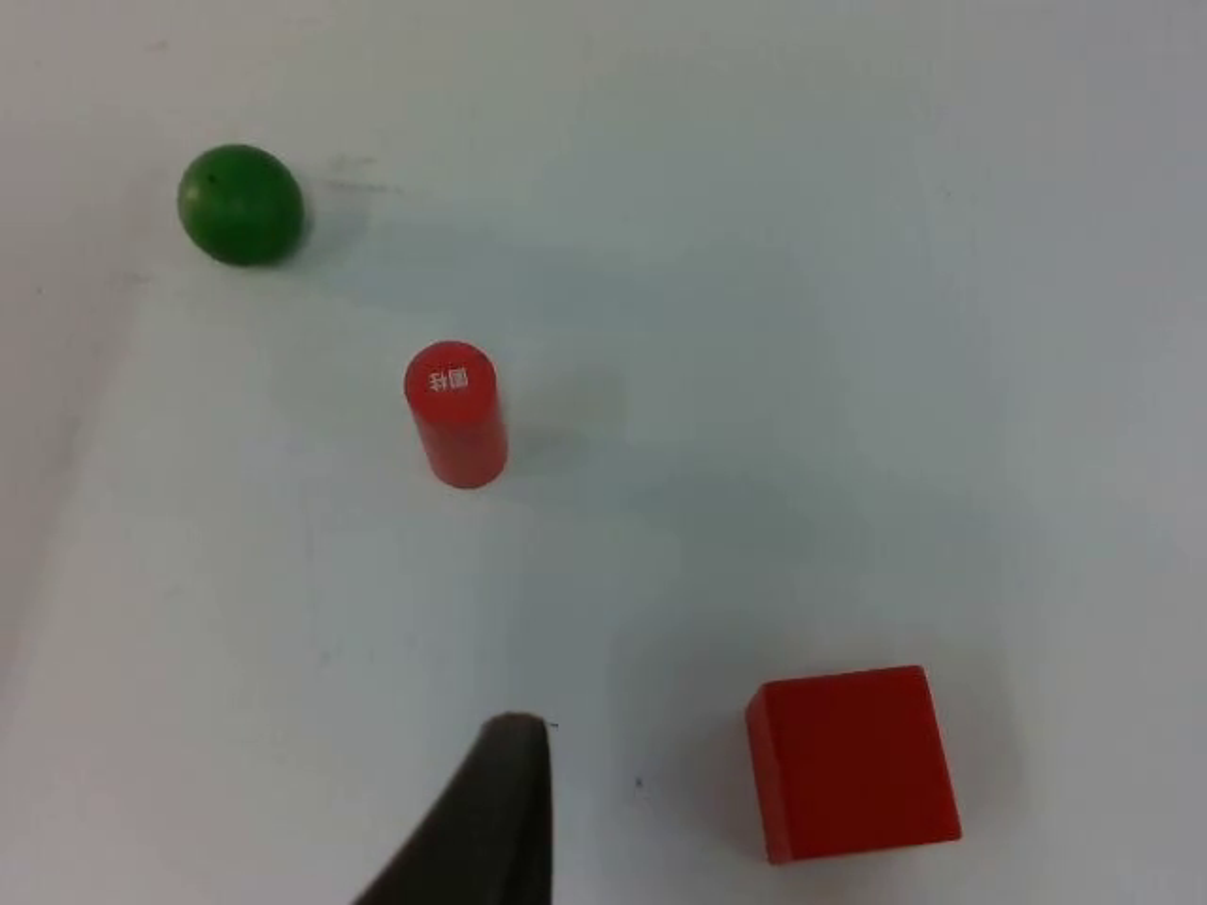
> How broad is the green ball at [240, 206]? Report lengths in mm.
44 mm, roughly.
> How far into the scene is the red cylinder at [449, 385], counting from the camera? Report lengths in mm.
The red cylinder at [449, 385] sits about 361 mm away.
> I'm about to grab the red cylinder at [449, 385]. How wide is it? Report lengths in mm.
27 mm or so.
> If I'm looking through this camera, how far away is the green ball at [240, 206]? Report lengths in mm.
The depth is 418 mm.
